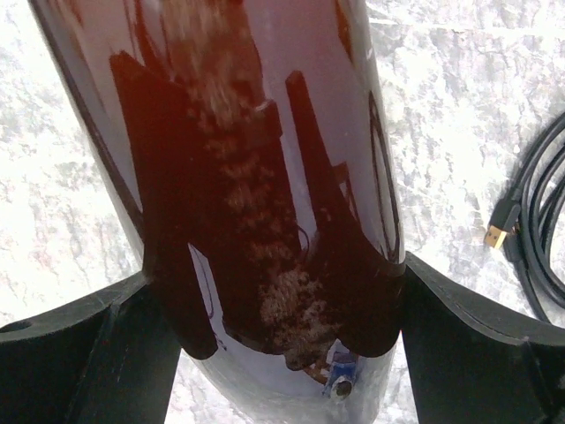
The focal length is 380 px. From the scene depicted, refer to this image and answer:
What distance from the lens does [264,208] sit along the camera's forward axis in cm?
7.1

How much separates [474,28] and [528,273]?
0.159 meters

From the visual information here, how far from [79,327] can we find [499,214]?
0.236 metres

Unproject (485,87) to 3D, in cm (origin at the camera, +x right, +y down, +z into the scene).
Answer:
(12.3, -7.5, 22.1)

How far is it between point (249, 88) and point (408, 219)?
0.629 feet

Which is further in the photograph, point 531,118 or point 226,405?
point 226,405

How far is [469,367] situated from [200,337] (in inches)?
2.33

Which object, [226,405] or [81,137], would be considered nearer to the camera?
[81,137]

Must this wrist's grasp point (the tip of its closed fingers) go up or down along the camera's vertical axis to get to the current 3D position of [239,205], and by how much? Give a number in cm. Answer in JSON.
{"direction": "up", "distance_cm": 1.9}

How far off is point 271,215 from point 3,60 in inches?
8.13

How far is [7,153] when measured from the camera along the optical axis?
21.2 cm

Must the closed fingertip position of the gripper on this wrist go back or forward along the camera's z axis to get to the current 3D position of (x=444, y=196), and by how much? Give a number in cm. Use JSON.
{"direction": "forward", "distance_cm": 8.3}

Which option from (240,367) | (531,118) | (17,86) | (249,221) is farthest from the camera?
(531,118)

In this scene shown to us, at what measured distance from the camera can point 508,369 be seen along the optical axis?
58mm

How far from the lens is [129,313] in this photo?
0.310 ft

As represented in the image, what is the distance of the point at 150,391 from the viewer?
0.349 feet

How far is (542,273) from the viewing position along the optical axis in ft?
0.761

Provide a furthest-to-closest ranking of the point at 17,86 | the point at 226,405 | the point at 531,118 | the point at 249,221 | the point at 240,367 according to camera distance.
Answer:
the point at 226,405
the point at 531,118
the point at 17,86
the point at 240,367
the point at 249,221

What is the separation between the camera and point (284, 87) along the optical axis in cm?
6.4

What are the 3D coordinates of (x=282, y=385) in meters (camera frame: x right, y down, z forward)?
(0.000, 0.044, 0.097)

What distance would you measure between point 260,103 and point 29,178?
0.201 meters

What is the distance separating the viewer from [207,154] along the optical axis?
0.215ft

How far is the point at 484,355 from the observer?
6.6 centimetres

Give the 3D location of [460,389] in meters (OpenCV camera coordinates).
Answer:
(0.037, 0.037, 0.077)

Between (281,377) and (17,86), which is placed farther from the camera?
(17,86)

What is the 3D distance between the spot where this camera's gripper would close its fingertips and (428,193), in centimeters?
12.3

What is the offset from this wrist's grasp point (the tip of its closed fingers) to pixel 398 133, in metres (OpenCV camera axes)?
(0.064, -0.064, 0.074)
